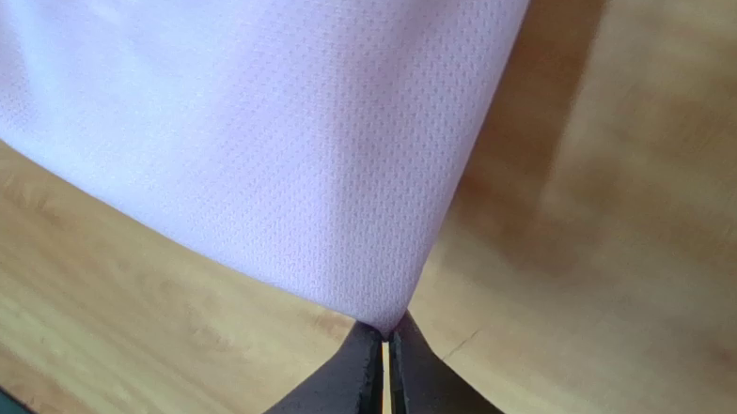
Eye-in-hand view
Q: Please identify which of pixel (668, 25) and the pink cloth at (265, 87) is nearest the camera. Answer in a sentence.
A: Pixel (668, 25) is closest.
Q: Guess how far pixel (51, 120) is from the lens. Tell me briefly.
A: Estimated at 17.4 centimeters.
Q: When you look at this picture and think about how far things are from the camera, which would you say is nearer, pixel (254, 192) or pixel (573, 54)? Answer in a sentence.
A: Pixel (573, 54) sits closer.
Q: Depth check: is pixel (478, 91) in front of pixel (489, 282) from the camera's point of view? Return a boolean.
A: True
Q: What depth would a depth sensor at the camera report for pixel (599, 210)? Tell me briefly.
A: About 13.3 centimeters from the camera.
